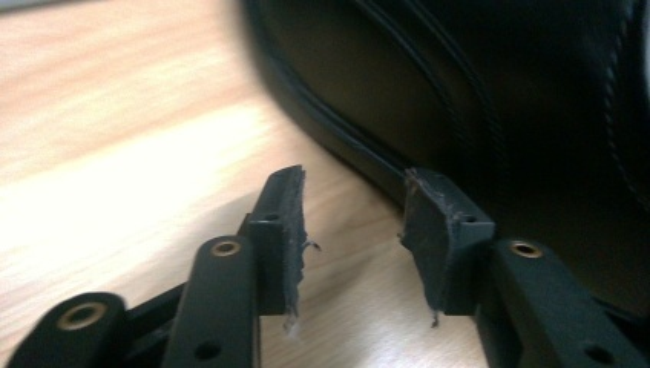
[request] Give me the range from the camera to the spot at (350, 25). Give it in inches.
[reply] I'd estimate 4 inches.
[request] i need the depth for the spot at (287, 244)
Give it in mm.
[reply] Its depth is about 75 millimeters.
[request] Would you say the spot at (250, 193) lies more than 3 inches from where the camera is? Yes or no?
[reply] yes
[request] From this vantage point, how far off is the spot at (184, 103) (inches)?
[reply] That's 5 inches.
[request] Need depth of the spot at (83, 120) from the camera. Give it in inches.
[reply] 5 inches, roughly.
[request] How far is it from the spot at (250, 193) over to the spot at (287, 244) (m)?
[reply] Roughly 0.06 meters.
